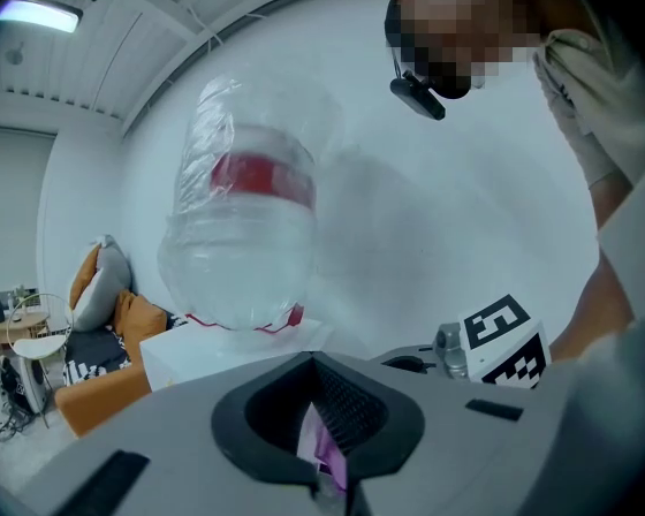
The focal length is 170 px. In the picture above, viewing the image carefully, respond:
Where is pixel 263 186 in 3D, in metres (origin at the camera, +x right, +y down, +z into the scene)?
(-0.080, -0.099, 0.220)

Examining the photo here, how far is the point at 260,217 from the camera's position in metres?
0.224

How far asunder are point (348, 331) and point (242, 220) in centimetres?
40.9

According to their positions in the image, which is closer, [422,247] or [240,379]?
[240,379]

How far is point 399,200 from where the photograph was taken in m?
0.434

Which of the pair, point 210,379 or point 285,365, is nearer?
point 210,379

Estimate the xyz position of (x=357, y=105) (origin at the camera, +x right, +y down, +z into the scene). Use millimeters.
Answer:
(122, -494, 460)

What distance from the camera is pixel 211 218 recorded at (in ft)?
0.643

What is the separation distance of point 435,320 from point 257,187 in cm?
50.3

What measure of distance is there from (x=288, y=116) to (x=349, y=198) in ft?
0.897

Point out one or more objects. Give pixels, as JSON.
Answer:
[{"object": "upturned clear bottle", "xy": [241, 235]}, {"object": "water dispenser", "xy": [233, 356]}, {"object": "orange sofa", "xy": [104, 400]}]

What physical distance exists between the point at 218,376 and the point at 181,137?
1.441 metres

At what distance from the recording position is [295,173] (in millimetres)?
257

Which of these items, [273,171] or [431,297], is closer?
[273,171]

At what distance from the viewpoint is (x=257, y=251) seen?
0.224m

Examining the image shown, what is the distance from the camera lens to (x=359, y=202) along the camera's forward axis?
465 mm

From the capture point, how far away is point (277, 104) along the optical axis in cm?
22.3

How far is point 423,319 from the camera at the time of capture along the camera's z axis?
0.414 m
